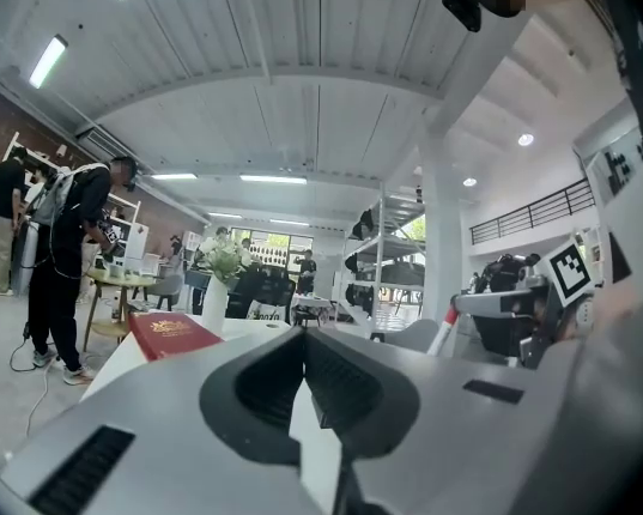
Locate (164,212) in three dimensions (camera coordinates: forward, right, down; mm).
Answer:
(3740, -4213, -1150)

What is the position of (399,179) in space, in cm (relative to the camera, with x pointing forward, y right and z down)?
(267.7, 127.9, -123.9)

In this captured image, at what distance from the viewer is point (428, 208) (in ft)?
5.275

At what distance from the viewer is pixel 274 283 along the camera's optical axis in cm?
191.9

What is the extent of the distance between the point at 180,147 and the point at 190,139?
438 mm

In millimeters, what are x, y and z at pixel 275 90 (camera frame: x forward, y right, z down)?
(1480, -461, -1844)

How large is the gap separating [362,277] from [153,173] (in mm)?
4867

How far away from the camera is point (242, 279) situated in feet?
6.292

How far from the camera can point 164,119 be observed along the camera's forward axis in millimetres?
1634

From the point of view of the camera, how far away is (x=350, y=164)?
2.836 metres

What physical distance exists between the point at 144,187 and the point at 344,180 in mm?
4526

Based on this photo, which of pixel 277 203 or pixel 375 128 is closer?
pixel 375 128

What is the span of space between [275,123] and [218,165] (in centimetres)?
176.3

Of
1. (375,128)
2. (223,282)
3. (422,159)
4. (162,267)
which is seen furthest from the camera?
(162,267)

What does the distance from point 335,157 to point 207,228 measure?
4.045 meters

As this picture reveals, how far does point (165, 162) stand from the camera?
275.7 centimetres

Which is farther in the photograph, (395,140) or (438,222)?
(395,140)

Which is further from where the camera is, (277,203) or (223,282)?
(277,203)

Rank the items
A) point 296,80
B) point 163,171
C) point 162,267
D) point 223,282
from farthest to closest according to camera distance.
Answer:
point 162,267
point 163,171
point 296,80
point 223,282

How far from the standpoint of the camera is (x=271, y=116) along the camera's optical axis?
6.142 feet

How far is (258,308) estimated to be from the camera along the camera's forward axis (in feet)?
5.361

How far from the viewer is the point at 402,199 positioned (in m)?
1.727

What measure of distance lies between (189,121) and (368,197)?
3.681m
